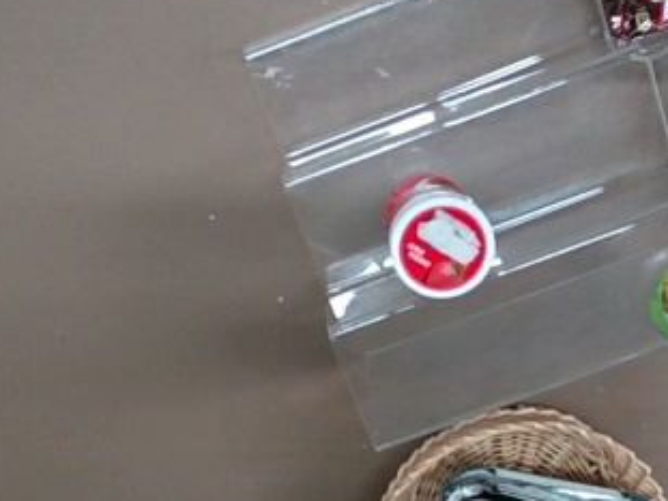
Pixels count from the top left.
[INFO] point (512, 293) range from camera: 57 cm
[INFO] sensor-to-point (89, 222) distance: 59 cm
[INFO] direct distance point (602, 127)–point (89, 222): 35 cm
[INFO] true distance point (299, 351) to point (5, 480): 24 cm
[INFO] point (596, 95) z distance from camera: 55 cm
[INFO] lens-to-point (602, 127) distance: 56 cm
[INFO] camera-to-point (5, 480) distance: 64 cm
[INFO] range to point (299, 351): 61 cm
